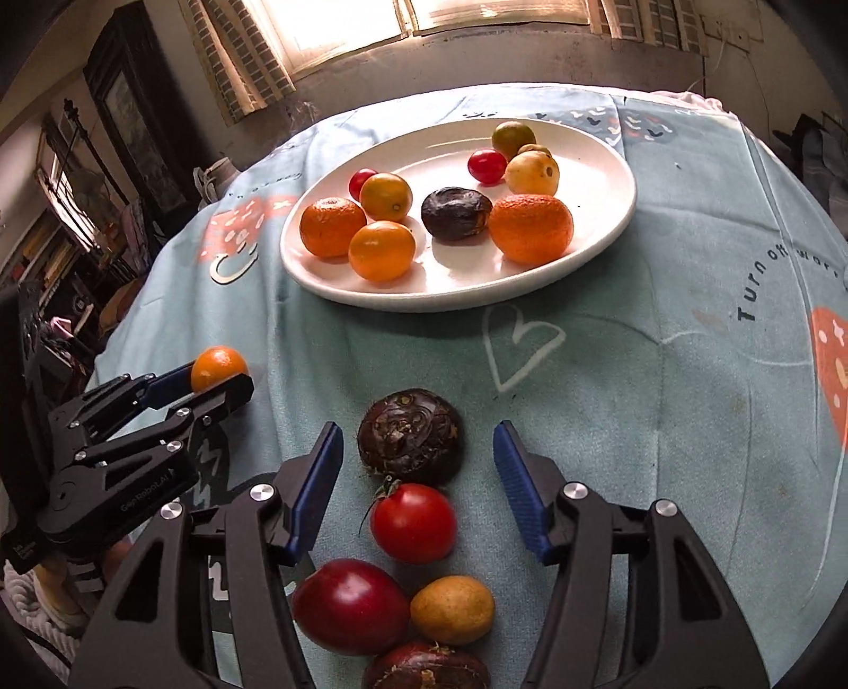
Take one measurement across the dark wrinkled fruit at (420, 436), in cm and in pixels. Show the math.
Actual span: about 4.2 cm
Edge pixels: (362, 420), (462, 448)
Apparent span = sqrt((462 - 362)^2 + (448 - 420)^2) = 104 px
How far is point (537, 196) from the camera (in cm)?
14.5
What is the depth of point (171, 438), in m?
0.107
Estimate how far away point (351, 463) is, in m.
0.139
